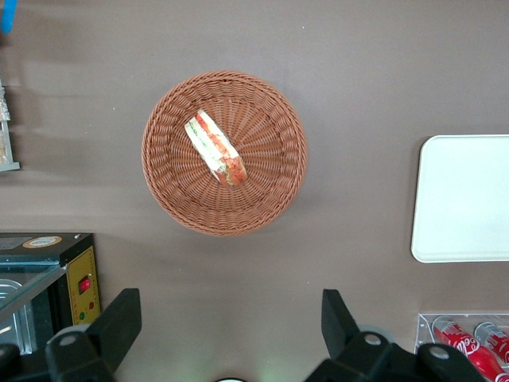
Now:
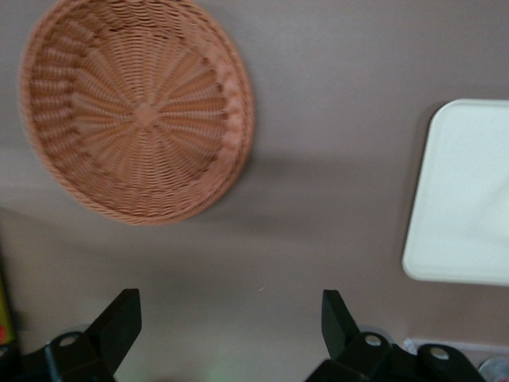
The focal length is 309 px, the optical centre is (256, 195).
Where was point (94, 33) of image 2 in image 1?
[191, 102]
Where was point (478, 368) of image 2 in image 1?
[473, 334]
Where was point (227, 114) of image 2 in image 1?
[284, 152]
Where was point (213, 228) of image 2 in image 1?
[271, 237]
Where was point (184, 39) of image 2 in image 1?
[253, 103]
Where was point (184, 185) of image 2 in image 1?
[251, 206]
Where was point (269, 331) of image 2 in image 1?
[314, 318]
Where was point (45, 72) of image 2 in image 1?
[159, 130]
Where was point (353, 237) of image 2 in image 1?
[374, 236]
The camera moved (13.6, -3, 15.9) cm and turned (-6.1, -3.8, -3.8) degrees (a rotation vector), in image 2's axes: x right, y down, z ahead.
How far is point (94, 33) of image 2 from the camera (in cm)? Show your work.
Match in image 1: (191, 102)
Lens distortion: small
Without the rotation = (191, 102) rotated by (6.1, 3.8, 3.8) degrees = (218, 62)
Shift in x = 218 − 94 = 124 px
Pixels from centre = 218 − 256 = -38 px
Depth = (focal length × move right − pixels from centre × move ahead) / shift = (309 × 13.6 − (-38) × 15.9) / 124 = (4202.4 − (-604.2)) / 124 = 4806.6 / 124 = 38.8 cm
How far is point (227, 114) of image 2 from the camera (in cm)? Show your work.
Match in image 1: (284, 152)
Lens distortion: small
Without the rotation = (284, 152) rotated by (6.1, 3.8, 3.8) degrees = (310, 120)
Shift in x = 310 − 227 = 83 px
Pixels from centre = 310 − 256 = 54 px
Depth = (focal length × move right − pixels from centre × move ahead) / shift = (309 × 13.6 − 54 × 15.9) / 83 = (4202.4 − 858.6) / 83 = 3343.8 / 83 = 40.3 cm
